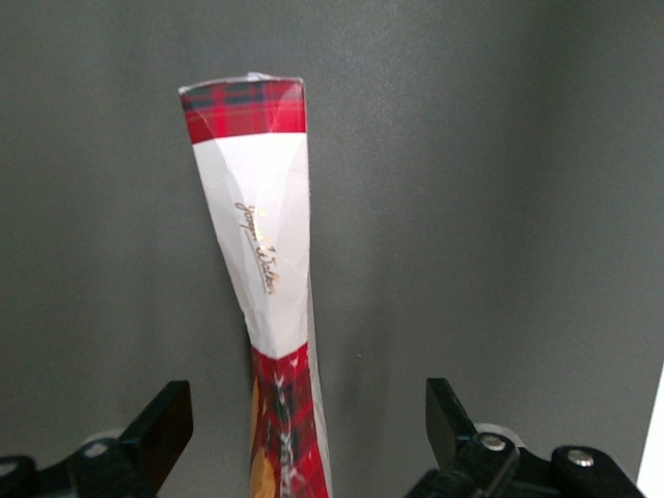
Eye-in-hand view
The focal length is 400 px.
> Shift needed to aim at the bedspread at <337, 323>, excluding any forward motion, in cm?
I don't see any bedspread in this image.
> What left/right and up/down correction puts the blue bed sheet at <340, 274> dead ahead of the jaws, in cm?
No blue bed sheet in view, so I can't say.
